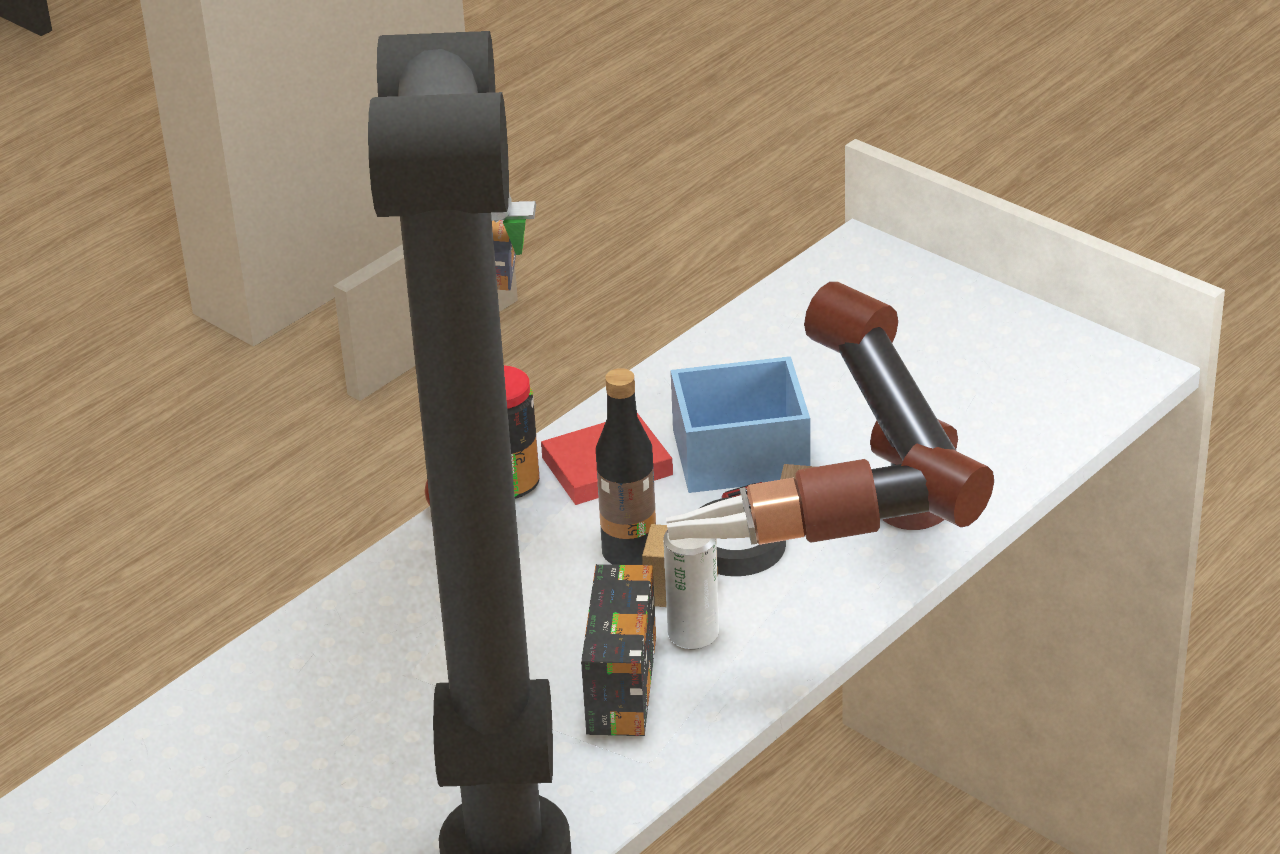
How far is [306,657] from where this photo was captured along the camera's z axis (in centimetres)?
286.4

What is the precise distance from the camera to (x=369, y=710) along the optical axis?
2.795 meters

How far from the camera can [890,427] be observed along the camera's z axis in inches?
106.08

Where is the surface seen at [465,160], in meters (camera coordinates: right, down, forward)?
(-0.135, -0.206, 2.133)

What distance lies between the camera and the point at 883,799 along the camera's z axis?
3.896m

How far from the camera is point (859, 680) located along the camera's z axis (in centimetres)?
394.5

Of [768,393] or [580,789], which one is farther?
[768,393]

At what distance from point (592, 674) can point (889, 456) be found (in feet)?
1.493

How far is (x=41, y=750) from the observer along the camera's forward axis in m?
4.047

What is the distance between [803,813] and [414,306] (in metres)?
1.812

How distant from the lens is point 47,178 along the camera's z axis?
5331 mm

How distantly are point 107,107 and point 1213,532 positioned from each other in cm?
244.5

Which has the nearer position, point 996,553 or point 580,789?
point 580,789

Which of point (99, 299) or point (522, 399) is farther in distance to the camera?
point (99, 299)

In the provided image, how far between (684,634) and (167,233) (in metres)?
2.567

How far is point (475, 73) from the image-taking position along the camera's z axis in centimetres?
253.3

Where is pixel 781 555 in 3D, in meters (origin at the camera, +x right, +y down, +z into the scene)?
(0.152, 0.138, 2.959)

